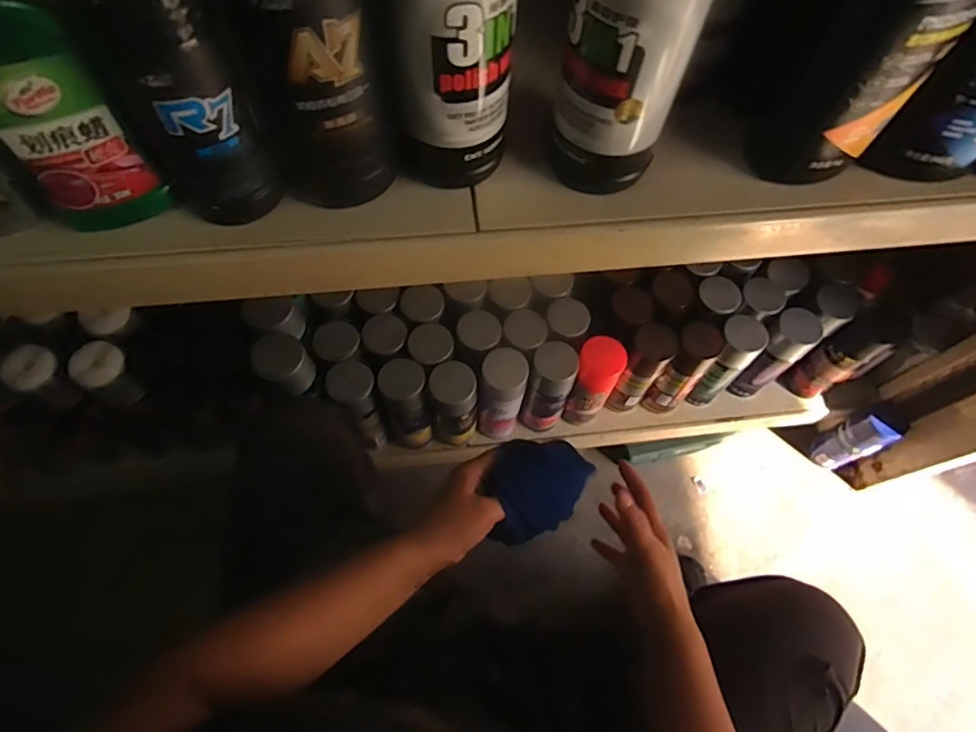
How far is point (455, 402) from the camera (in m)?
0.752
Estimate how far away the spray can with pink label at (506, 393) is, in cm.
80.5
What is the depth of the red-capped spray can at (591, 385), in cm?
81.4
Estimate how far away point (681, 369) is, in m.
0.809
